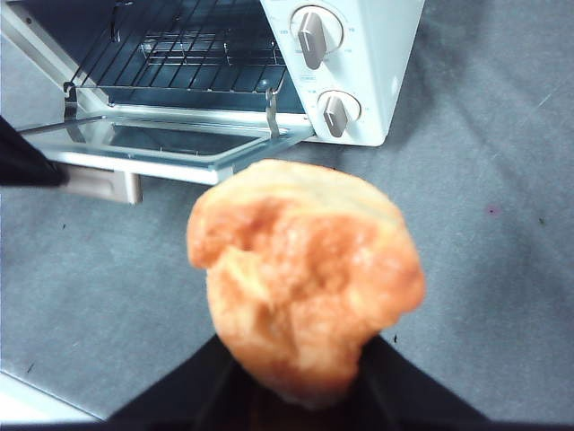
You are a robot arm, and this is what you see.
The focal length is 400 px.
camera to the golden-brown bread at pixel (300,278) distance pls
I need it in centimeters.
7.5

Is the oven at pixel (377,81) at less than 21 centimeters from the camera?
No

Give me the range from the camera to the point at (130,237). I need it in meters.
0.433

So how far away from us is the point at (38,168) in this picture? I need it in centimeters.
25.5

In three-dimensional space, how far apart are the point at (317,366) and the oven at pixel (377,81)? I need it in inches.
10.6

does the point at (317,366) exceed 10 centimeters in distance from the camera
No

